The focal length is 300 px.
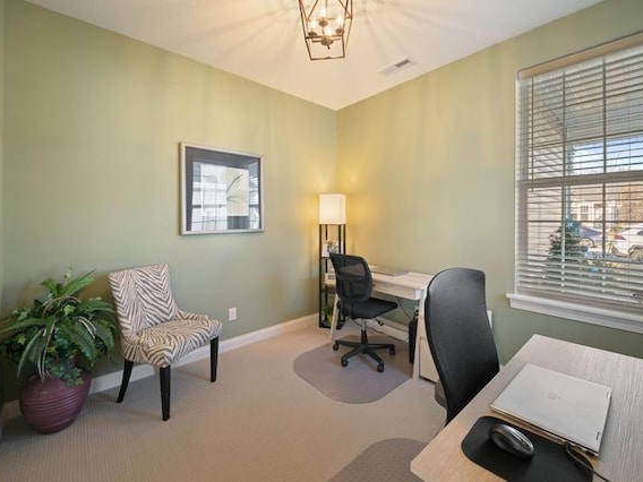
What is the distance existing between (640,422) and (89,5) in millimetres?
3449

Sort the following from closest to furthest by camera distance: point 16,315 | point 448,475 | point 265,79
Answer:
point 448,475, point 16,315, point 265,79

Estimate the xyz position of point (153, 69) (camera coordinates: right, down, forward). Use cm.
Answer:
(-139, -142, 257)

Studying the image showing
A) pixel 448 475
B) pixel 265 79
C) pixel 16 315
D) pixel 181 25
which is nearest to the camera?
pixel 448 475

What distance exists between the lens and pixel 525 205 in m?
2.35

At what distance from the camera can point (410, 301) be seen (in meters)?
3.21

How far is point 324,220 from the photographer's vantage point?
141 inches

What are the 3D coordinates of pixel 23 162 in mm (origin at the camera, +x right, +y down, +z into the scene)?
(-1972, -520, 2079)

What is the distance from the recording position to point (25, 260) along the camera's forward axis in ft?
6.89

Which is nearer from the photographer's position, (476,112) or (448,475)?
(448,475)

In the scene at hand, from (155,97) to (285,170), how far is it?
1376 mm

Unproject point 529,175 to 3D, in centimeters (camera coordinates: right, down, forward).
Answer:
(164, -51, 233)

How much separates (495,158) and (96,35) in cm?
324

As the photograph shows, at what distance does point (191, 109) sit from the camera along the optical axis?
2.77m

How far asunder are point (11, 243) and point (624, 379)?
3.29 meters

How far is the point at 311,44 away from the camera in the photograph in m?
2.43

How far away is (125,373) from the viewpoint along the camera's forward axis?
7.19 feet

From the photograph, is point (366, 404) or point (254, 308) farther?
point (254, 308)

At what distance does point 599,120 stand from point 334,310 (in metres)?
2.63

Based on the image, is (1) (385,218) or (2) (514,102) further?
(1) (385,218)

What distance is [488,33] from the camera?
229 cm

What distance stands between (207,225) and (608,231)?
3125 mm

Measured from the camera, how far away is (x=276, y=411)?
6.86 ft
